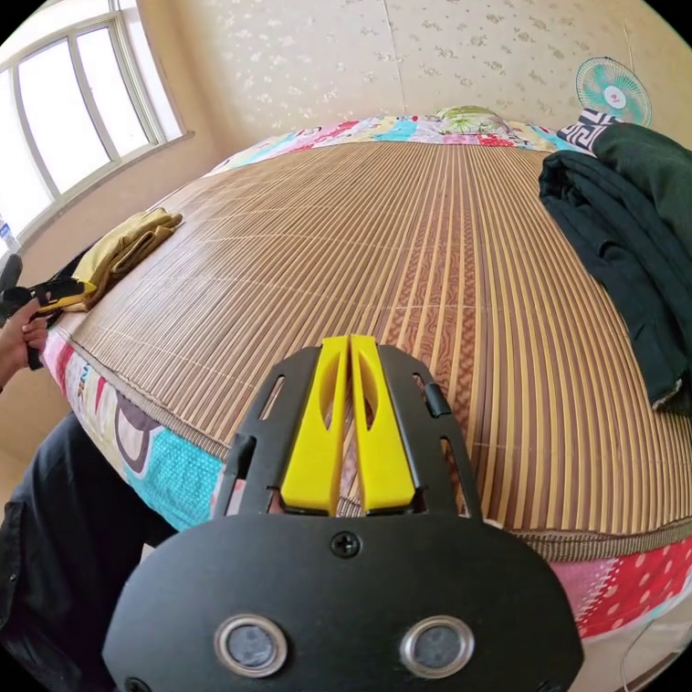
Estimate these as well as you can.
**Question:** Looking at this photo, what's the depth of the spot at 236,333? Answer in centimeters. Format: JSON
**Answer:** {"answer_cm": 23.3}

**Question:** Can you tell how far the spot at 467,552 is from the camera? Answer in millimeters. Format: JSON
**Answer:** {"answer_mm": 40}

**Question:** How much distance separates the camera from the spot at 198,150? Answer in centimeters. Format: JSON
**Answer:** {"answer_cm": 156.4}

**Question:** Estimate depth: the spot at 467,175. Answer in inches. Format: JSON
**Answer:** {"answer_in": 17.2}

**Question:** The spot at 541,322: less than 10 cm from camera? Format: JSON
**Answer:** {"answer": false}

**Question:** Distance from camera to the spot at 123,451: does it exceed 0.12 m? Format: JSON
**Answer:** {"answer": true}

